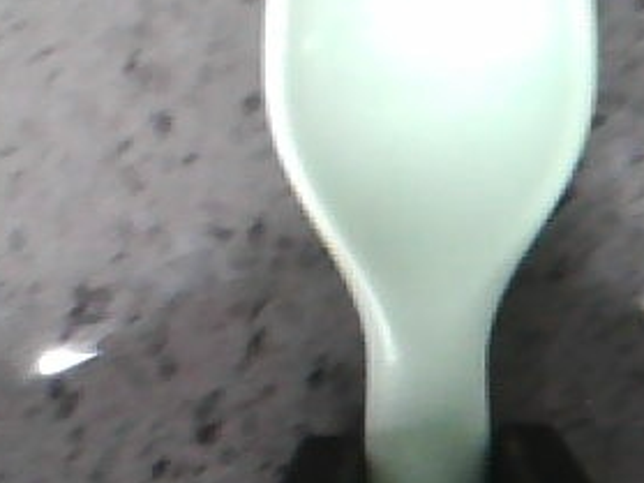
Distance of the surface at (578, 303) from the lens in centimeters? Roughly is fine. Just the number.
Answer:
13
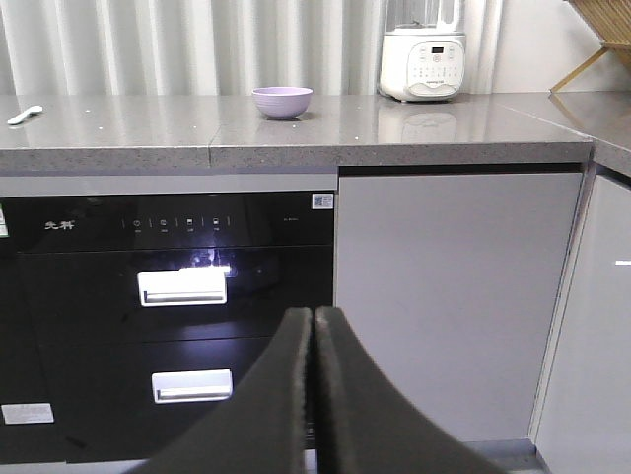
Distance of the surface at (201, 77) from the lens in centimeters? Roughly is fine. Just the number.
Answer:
141
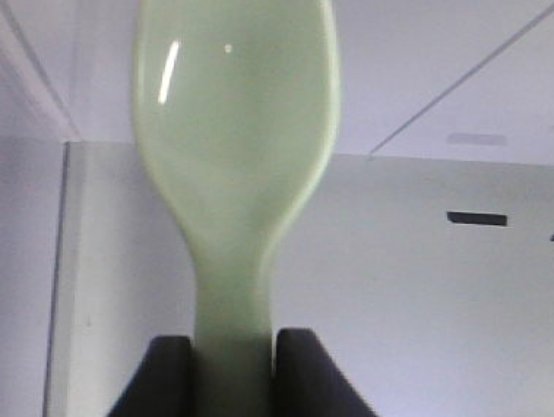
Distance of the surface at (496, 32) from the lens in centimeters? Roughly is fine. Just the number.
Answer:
64
